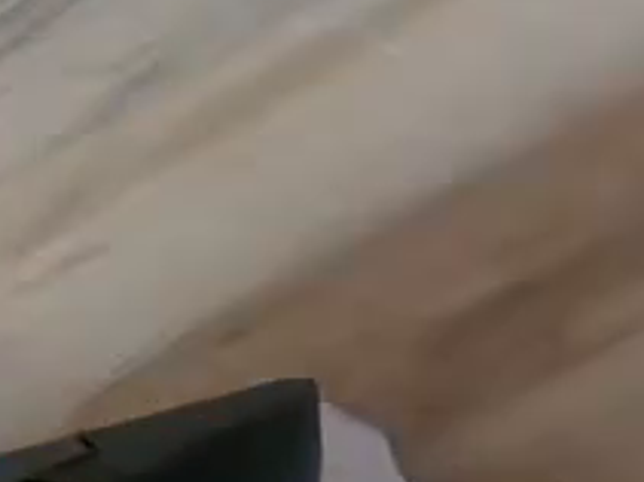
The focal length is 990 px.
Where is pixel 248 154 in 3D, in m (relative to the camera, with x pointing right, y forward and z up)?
(-0.009, 0.133, 0.011)

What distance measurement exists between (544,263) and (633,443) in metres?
0.027

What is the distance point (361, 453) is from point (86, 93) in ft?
0.199

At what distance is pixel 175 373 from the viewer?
0.140 metres

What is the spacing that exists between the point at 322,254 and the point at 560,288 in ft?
0.104

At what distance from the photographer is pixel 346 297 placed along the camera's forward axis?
0.437 feet

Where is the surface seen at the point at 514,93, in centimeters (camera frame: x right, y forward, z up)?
(2.5, 12.4, 1.9)

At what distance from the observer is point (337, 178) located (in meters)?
0.131

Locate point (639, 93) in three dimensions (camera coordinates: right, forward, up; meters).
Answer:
(0.040, 0.120, 0.019)

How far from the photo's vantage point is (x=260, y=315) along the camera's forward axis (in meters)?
0.136

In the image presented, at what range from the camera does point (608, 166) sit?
0.402ft

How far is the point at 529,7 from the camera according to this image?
0.122 metres

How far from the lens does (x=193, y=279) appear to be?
0.451ft

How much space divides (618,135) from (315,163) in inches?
1.54

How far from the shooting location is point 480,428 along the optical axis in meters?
0.132

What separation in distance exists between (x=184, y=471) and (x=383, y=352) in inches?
2.24

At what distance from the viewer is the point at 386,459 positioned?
0.446 feet
